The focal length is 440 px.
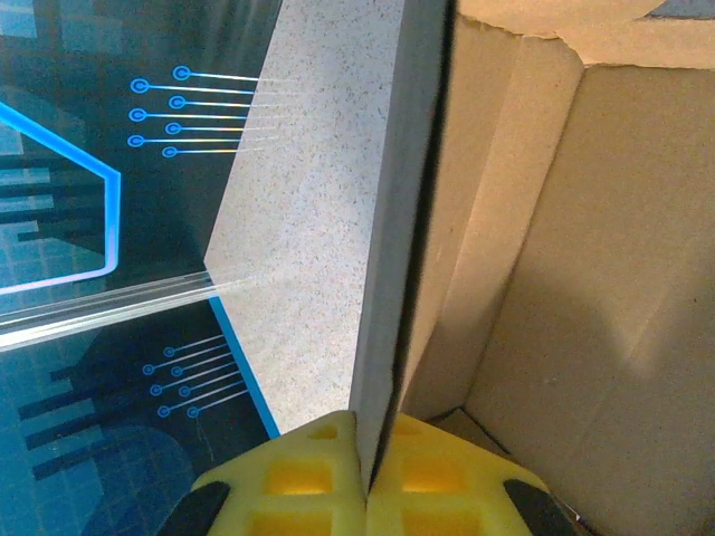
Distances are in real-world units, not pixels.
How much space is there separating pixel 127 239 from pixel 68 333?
191 millimetres

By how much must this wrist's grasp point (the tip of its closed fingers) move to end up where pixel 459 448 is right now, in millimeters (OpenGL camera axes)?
(15, 5, 20)

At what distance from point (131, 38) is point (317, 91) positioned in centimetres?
17.4

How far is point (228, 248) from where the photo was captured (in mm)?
664

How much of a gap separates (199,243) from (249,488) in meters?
0.702

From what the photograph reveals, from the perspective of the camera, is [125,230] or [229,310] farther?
[229,310]

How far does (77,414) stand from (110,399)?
0.045 meters

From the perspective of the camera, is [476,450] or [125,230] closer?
[476,450]

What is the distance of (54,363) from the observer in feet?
2.129

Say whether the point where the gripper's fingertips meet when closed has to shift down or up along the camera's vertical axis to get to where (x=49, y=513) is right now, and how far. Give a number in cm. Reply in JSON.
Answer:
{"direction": "down", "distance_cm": 27.5}

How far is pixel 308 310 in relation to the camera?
515 millimetres

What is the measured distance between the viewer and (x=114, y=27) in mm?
378

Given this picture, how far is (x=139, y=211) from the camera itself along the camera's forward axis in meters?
0.586

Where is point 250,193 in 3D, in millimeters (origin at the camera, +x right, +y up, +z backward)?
(-141, 102, -568)

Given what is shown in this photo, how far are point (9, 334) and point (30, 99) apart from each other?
386mm

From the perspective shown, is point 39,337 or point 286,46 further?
point 39,337

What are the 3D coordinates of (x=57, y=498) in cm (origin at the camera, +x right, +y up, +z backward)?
(-39.6, -29.7, -56.8)

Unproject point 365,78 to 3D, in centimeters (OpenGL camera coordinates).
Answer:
(0.6, 16.1, -36.1)

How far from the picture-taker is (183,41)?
0.418m

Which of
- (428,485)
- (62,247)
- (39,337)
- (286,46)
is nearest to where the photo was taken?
(428,485)

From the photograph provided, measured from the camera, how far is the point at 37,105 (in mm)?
403

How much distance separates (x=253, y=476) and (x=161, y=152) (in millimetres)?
533

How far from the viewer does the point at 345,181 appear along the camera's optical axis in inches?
16.17

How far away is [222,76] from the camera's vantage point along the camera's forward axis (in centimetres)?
47.1

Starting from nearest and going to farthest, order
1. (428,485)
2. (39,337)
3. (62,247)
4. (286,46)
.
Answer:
(428,485), (286,46), (62,247), (39,337)

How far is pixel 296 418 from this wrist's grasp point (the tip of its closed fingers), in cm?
54.6

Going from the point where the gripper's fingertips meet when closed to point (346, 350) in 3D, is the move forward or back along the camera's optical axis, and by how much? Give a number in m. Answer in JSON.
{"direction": "forward", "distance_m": 0.377}
